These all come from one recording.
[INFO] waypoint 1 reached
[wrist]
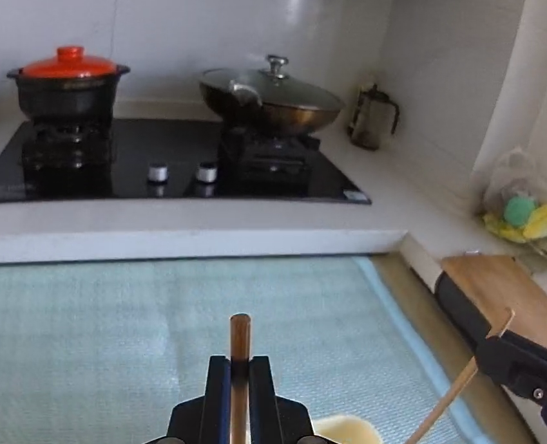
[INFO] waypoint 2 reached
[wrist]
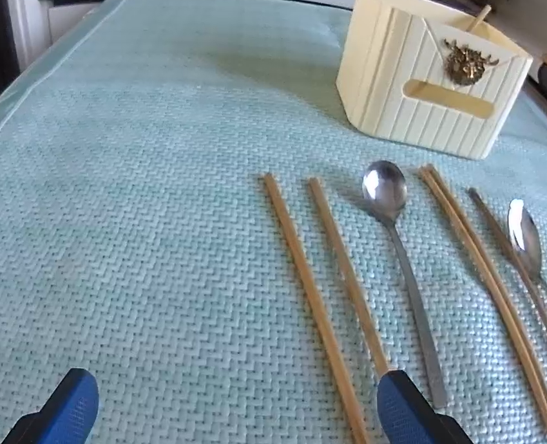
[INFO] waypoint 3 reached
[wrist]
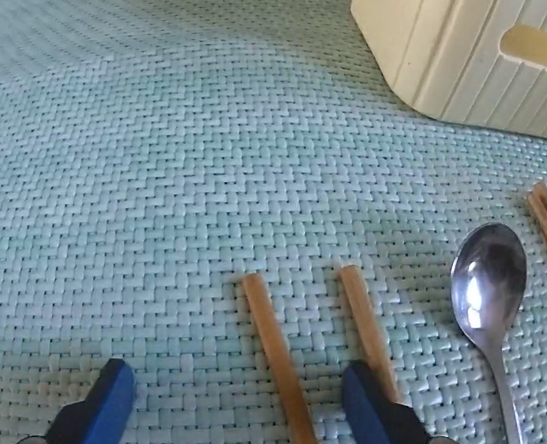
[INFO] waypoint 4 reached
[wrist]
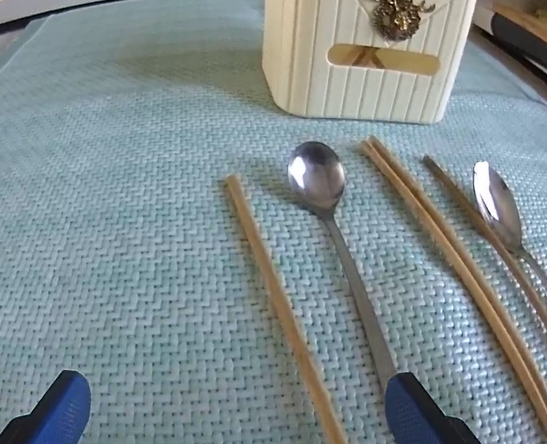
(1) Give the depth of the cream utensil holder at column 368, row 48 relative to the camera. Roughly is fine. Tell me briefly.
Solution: Roughly 28 centimetres from the viewpoint.
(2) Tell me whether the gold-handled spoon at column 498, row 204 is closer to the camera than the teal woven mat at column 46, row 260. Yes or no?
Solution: No
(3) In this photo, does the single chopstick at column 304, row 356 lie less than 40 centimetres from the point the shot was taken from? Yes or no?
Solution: Yes
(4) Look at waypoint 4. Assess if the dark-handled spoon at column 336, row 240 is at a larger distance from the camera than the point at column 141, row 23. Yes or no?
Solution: No
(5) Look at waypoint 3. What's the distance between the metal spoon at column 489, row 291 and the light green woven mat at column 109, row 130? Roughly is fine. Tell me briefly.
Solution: About 17 centimetres apart.
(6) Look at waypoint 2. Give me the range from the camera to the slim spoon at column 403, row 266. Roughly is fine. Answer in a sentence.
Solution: I'd estimate 25 centimetres.
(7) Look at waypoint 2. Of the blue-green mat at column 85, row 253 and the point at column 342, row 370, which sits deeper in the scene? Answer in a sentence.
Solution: I think the blue-green mat at column 85, row 253.
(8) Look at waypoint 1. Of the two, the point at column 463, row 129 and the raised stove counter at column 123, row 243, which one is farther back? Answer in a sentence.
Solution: That would be the point at column 463, row 129.
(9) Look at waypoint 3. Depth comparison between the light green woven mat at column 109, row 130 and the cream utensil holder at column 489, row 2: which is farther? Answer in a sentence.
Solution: The light green woven mat, it's more distant.
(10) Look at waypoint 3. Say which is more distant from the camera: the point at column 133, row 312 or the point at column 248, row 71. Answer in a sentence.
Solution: The point at column 248, row 71 lies farther out.
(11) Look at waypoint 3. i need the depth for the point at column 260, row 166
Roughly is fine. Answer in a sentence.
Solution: It's roughly 16 centimetres from the lens.
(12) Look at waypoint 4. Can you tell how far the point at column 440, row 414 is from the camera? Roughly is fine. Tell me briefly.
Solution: About 8 centimetres.
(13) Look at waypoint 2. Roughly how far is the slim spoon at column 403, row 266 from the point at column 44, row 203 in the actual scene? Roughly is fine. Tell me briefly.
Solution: ~24 centimetres
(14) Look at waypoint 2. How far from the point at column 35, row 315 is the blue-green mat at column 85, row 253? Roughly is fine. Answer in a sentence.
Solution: My estimate is 5 centimetres.
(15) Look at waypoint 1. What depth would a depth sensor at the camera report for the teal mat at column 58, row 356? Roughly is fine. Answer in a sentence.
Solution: That's 40 centimetres.
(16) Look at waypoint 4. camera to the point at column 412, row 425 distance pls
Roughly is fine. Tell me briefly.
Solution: 9 centimetres, roughly.
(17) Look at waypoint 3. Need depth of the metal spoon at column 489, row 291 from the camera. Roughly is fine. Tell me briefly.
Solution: About 12 centimetres from the camera.
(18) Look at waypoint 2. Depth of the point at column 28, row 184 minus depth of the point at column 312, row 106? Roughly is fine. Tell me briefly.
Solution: Something like -13 centimetres.
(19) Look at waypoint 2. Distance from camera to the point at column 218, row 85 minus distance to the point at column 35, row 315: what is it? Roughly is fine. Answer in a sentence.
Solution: The point at column 218, row 85 is farther by 20 centimetres.
